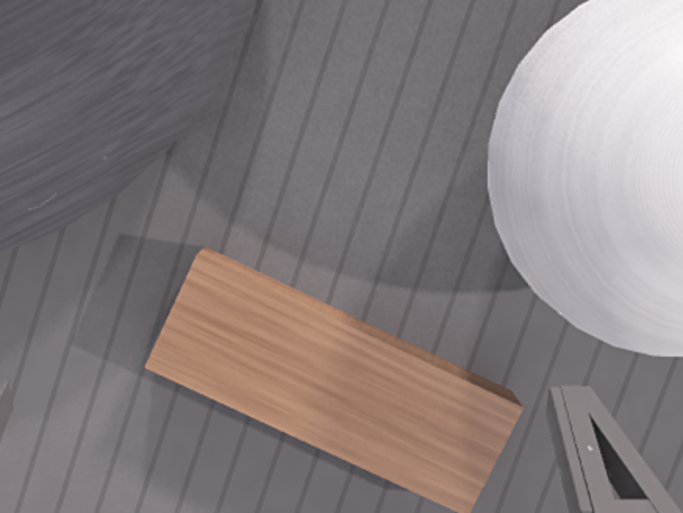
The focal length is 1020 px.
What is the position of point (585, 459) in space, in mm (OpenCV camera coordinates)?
(30, 24, 123)

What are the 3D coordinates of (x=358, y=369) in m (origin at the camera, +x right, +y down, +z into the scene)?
(0.003, 0.023, 0.204)

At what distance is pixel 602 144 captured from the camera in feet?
0.503

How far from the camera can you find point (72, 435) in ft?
0.719

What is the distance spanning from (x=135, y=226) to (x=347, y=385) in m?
0.056

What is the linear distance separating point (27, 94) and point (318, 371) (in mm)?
80

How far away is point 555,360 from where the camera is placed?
0.715 feet

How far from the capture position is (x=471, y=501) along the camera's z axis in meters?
0.208

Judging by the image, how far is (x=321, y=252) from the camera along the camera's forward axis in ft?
0.705

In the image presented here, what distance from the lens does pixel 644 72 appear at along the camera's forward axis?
0.152 meters

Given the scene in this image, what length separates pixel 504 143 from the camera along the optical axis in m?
0.172

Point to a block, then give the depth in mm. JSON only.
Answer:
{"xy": [335, 382], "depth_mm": 205}

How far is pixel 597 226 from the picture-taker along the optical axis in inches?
6.13
